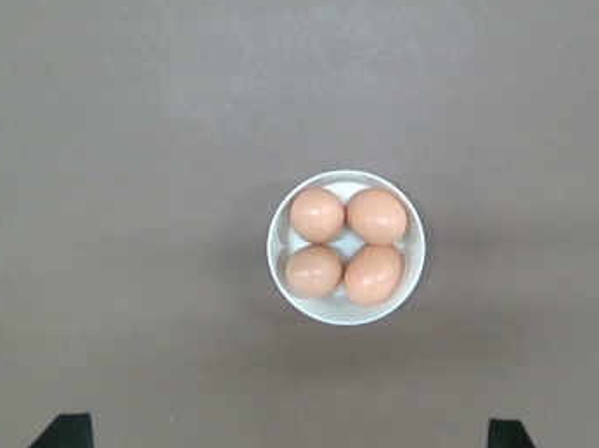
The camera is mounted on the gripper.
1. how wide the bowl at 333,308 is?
~0.122 m
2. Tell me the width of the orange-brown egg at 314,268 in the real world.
~0.043 m
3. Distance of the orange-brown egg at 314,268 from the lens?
~0.510 m
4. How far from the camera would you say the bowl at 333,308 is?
~0.524 m
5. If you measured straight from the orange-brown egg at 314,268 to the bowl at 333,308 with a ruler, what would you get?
~0.038 m
